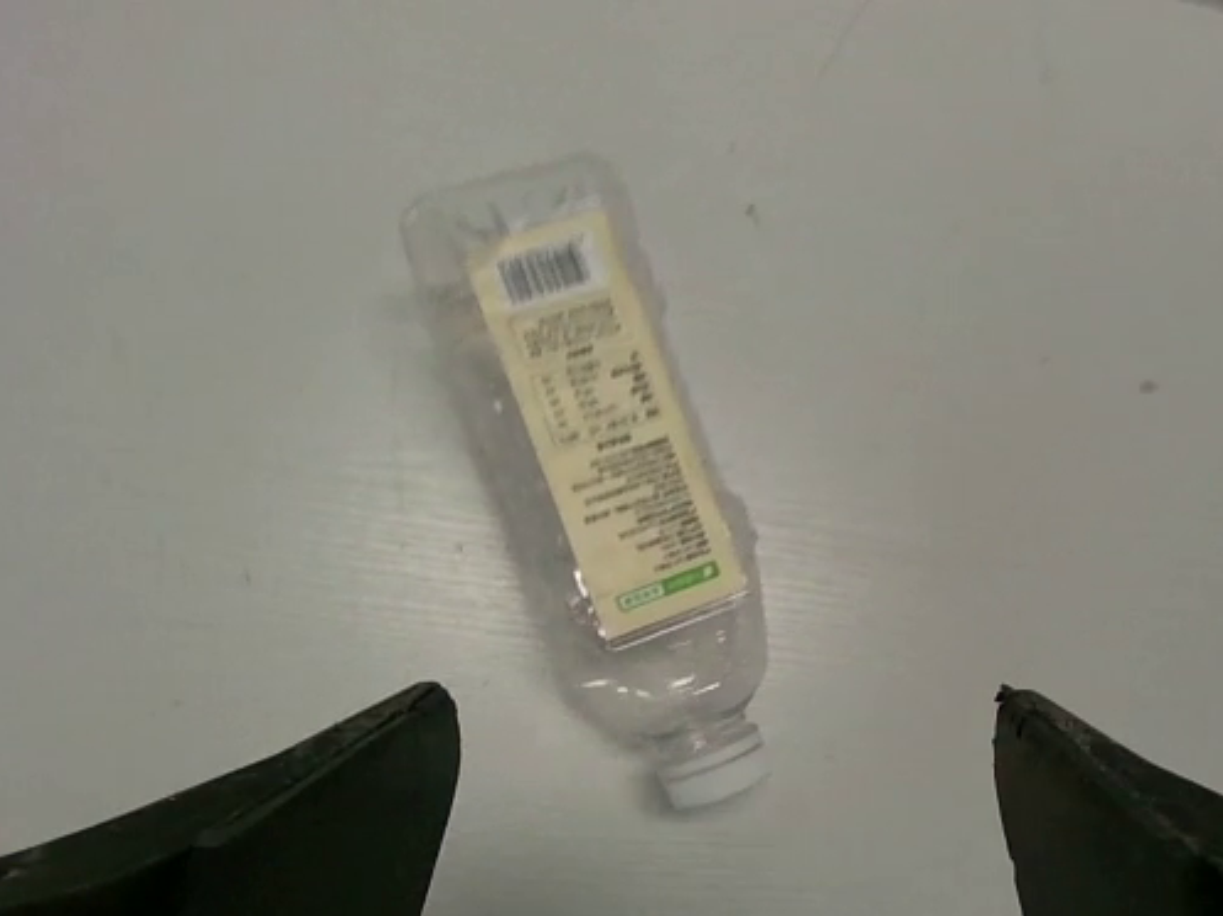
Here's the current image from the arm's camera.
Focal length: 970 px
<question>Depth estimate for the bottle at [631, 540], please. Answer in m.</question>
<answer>0.316 meters</answer>
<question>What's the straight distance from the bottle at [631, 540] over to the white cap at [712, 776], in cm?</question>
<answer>9.0 centimeters</answer>
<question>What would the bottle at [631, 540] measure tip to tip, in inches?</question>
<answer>8.8 inches</answer>
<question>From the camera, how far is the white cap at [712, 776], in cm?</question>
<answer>34.3 centimeters</answer>
